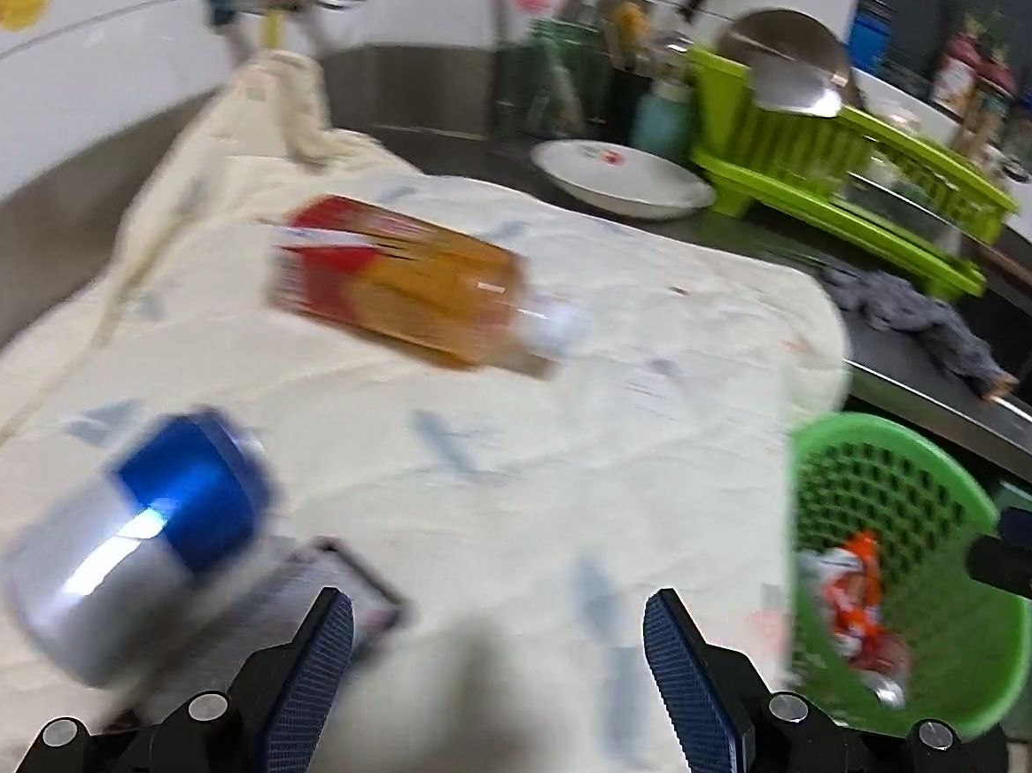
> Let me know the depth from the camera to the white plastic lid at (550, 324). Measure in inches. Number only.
10.4
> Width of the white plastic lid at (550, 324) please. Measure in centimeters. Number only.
3.5
